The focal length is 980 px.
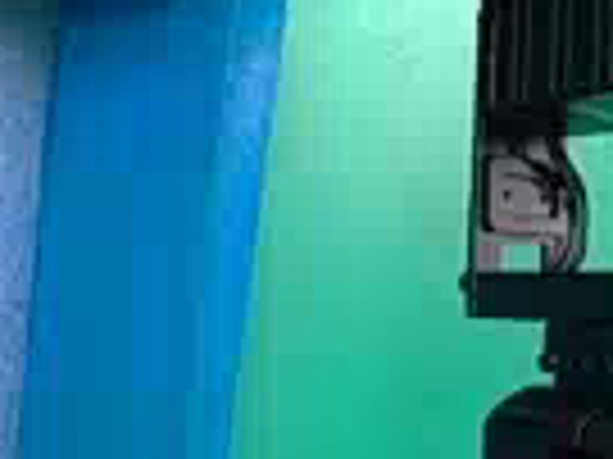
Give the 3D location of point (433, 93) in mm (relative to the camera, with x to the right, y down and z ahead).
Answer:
(67, -70, 509)

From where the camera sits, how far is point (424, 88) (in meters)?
0.505

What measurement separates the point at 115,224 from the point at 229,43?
0.232 feet

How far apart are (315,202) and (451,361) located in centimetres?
13.3

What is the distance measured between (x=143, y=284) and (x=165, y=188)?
3.0 cm

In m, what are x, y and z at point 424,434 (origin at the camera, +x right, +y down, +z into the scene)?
(0.064, 0.110, 0.521)

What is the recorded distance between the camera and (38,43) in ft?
1.145

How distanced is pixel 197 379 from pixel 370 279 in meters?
0.203

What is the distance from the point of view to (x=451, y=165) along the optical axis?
1.709 feet

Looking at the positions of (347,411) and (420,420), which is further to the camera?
(420,420)

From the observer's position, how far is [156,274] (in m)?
0.309

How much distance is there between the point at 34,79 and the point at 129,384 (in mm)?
110

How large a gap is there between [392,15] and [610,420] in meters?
0.327

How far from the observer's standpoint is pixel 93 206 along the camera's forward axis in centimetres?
33.3

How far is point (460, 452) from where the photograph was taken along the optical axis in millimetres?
541

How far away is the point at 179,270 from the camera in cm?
30.2

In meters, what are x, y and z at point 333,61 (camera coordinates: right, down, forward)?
(0.014, -0.077, 0.464)

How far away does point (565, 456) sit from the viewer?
193 millimetres

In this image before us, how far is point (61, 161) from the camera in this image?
34.7cm
